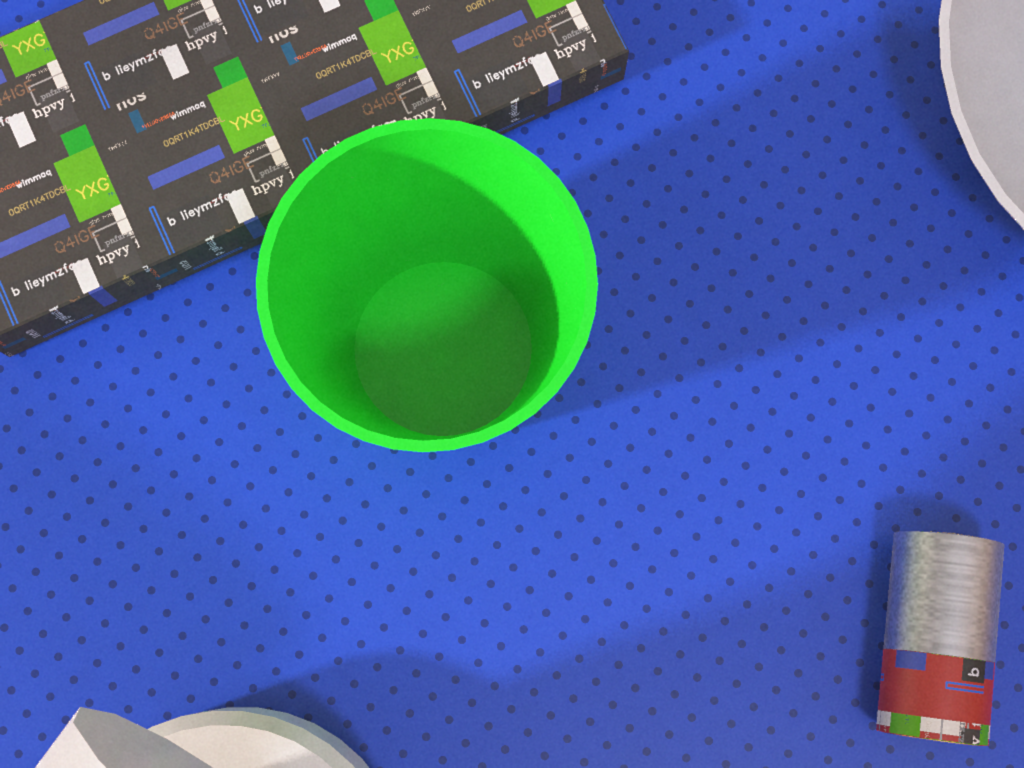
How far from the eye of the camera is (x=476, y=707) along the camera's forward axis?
490 mm

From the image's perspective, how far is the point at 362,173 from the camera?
43.5 cm

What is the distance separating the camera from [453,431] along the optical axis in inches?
19.71

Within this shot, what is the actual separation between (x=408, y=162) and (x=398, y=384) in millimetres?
90

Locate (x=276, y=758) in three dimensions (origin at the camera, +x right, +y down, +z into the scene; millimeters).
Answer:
(-68, 109, 454)

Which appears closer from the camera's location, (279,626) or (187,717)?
(187,717)

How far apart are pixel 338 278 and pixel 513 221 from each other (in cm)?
5.7

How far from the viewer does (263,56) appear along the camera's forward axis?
19.59 inches

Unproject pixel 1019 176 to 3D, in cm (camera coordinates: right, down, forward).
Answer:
(16.2, -6.6, 50.1)

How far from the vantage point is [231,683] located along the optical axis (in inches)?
19.36

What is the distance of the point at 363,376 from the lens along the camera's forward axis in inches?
19.83

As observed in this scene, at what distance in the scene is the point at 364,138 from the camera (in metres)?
0.420

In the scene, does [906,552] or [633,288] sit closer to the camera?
[906,552]

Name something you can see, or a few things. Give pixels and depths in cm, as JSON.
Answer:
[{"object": "cup", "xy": [426, 285], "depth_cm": 50.9}]

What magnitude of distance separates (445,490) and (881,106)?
0.194 meters

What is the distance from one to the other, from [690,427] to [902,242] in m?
0.094

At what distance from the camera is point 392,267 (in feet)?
1.646
